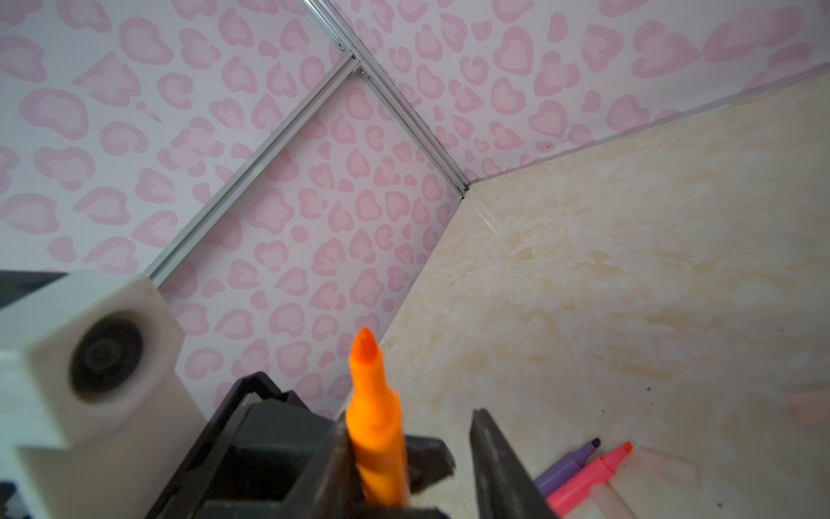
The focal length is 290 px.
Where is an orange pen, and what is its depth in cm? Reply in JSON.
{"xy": [373, 411], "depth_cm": 7.0}
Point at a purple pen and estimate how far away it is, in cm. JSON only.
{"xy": [572, 462], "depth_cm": 25.3}
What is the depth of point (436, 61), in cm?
58.8
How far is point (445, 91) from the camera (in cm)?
63.3
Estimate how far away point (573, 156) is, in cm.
52.5
